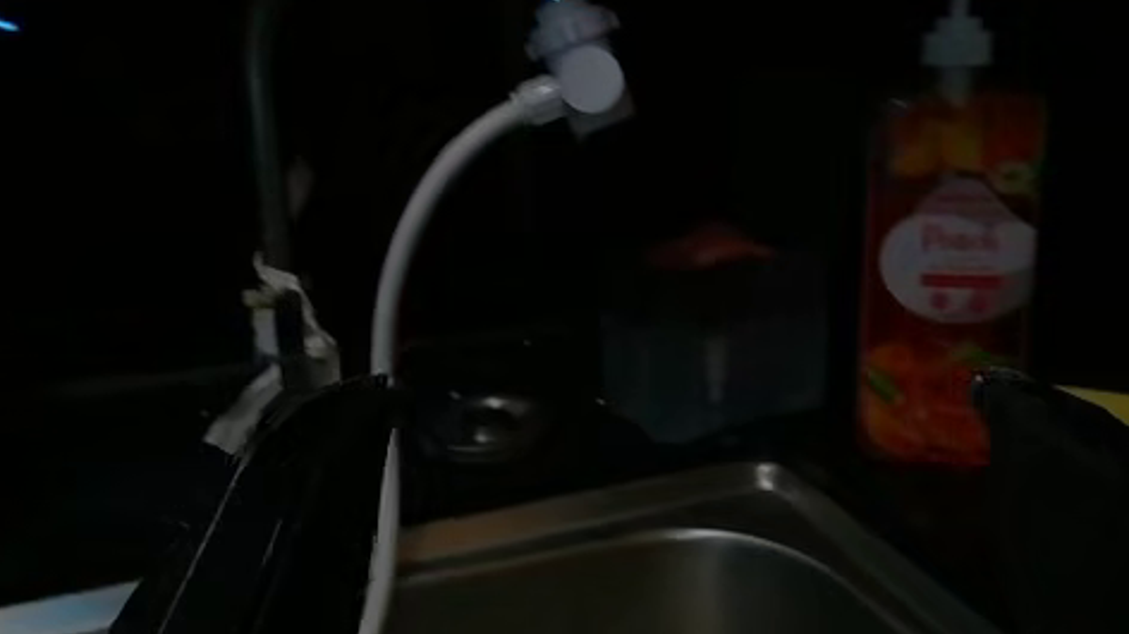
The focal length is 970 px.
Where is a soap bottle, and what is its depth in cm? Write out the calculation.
Pixel: (955, 161)
Edges: (869, 197), (1036, 210)
Span in the image = √((1036 − 869)² + (210 − 197)²) = 168 px
Actual span ≈ 8.0 cm
Depth = focal length × actual span ÷ span in the image = 970 × 8.0 ÷ 168 = 46.2 cm
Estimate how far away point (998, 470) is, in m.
0.099
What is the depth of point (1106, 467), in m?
0.081
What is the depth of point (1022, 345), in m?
0.495
